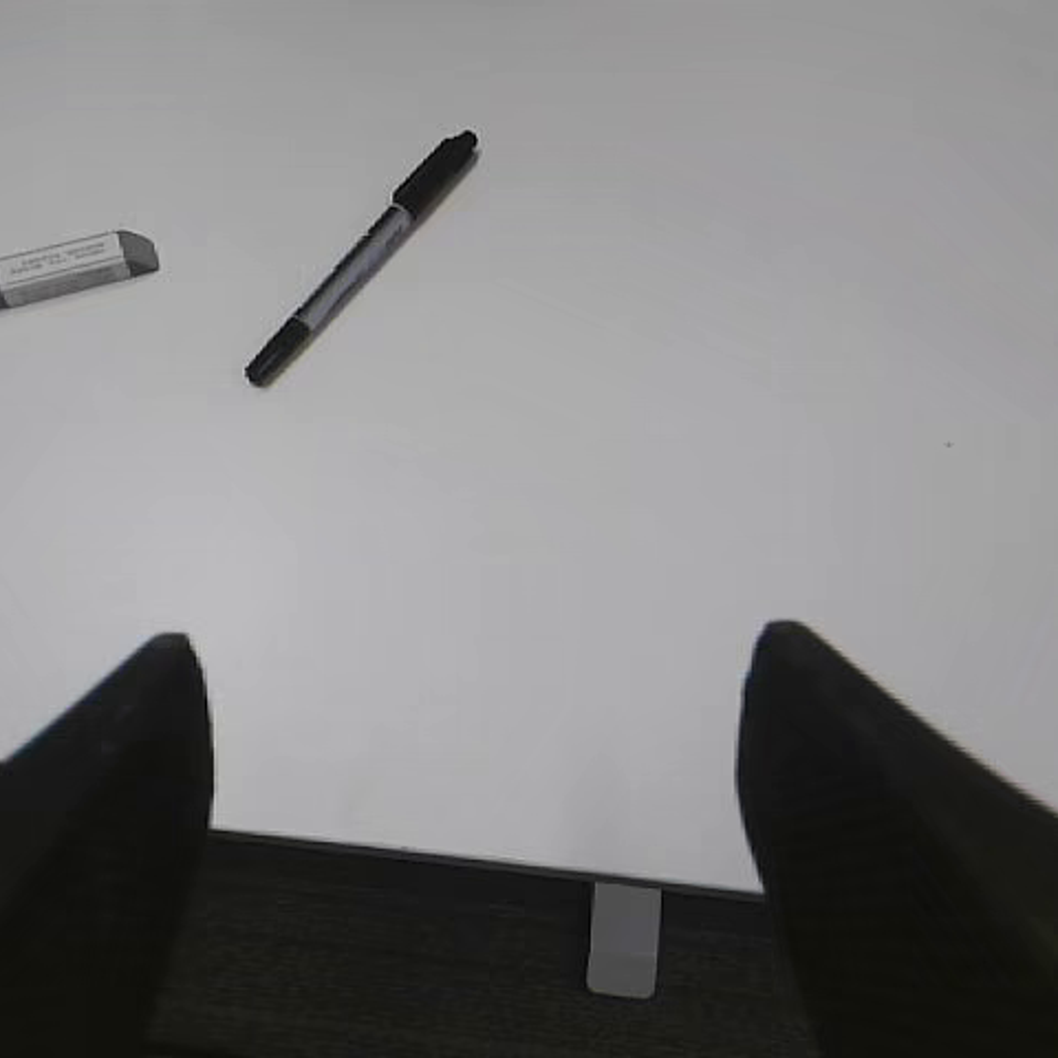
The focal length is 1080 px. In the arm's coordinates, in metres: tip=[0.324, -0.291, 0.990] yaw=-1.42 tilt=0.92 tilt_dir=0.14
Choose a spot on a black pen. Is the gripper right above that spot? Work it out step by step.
Black pen: pixel (452, 155)
Going straight down, the gripper lands at: (459, 1022)
Offset right in the image ≈ -0.003 m
Offset up in the image ≈ 0.278 m
Image right, in the arm's axes = (cos(yaw), sin(yaw)) = (cos(-1.42), sin(-1.42)) = (0.150, -0.989)
Image up, in the arm's axes = (-sin(yaw), cos(yaw)) = (0.989, 0.150)
Move = offset right × image right + offset up × image up = -0.003 × (0.150, -0.989) + 0.278 × (0.989, 0.150) = (0.274, 0.045) m
New position = tip + move = (0.324, -0.291) + (0.274, 0.045) = (0.598, -0.246) m
Length of the move = √(0.274² + 0.045²) = 0.278 m
Lined up (within 0.02 m)? 0.278 ≥ 0.02, so no
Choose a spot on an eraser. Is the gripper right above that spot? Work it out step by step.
Eraser: pixel (40, 274)
Going straight down, the gripper lands at: (459, 1022)
Offset right in the image ≈ -0.149 m
Offset up in the image ≈ 0.216 m
Image right, in the arm's axes = (cos(yaw), sin(yaw)) = (cos(-1.42), sin(-1.42)) = (0.150, -0.989)
Image up, in the arm's axes = (-sin(yaw), cos(yaw)) = (0.989, 0.150)
Move = offset right × image right + offset up × image up = -0.149 × (0.150, -0.989) + 0.216 × (0.989, 0.150) = (0.191, 0.180) m
New position = tip + move = (0.324, -0.291) + (0.191, 0.180) = (0.515, -0.111) m
Length of the move = √(0.191² + 0.180²) = 0.262 m
Lined up (within 0.02 m)? 0.262 ≥ 0.02, so no
